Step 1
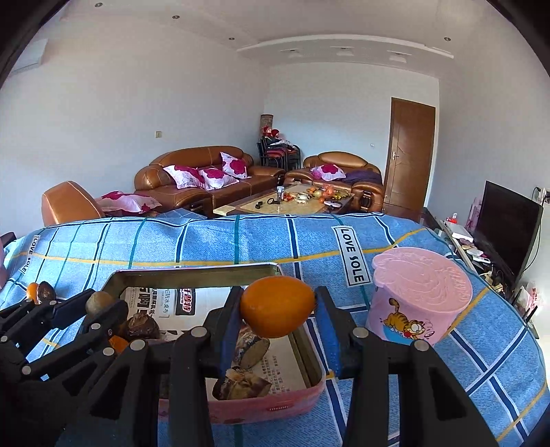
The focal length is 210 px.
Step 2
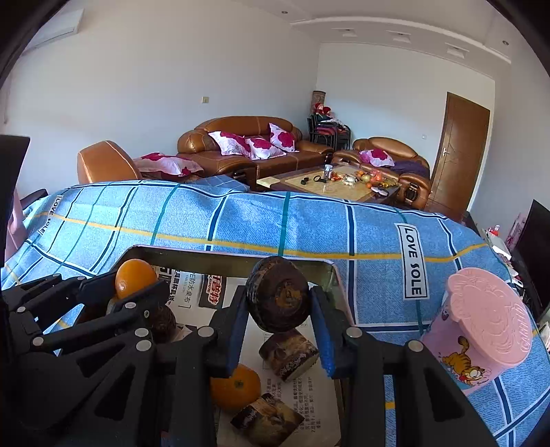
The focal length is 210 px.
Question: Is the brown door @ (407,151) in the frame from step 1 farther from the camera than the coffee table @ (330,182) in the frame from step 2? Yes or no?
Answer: yes

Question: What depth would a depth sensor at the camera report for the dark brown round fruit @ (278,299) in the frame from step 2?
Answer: 10.7 cm

